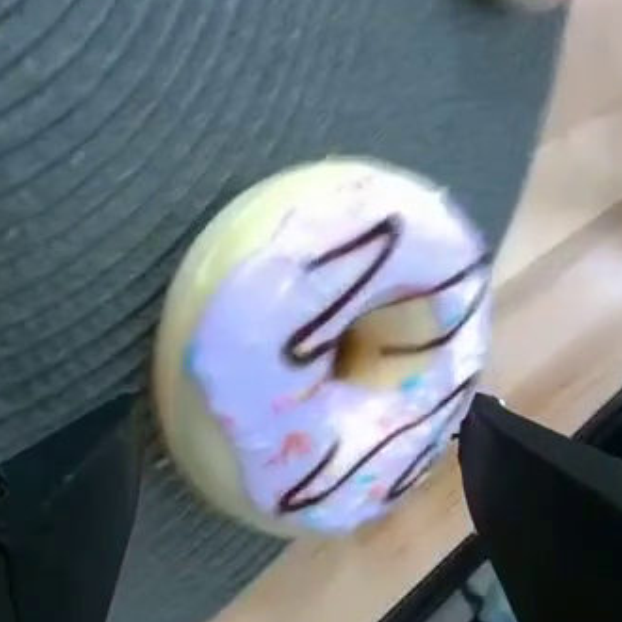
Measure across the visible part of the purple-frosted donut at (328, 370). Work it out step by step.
Physical size ≈ 8.1 cm
Edge pixels: (255, 526), (382, 163)
Size in the image = √((382 - 255)² + (526 - 163)²) = 385 px
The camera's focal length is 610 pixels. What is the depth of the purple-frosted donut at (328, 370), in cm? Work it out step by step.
Depth = focal length × physical size / size in the image = 610 × 8.1 / 385 = 12.8 cm
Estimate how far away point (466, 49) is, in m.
0.161
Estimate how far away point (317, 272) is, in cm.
11.5
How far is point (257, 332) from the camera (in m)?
0.112
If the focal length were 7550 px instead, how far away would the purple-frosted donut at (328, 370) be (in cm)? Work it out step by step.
Depth = focal length × physical size / size in the image = 7550 × 8.1 / 385 = 158.8 cm
